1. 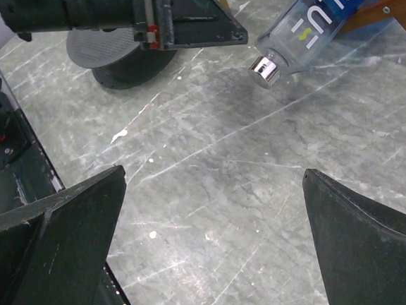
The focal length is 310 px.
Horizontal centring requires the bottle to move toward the left.
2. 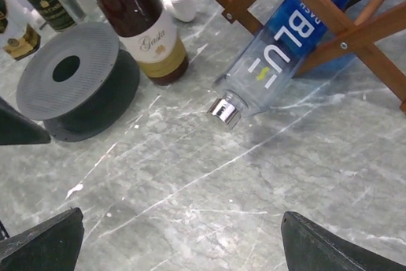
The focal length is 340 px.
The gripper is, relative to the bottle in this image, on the right.
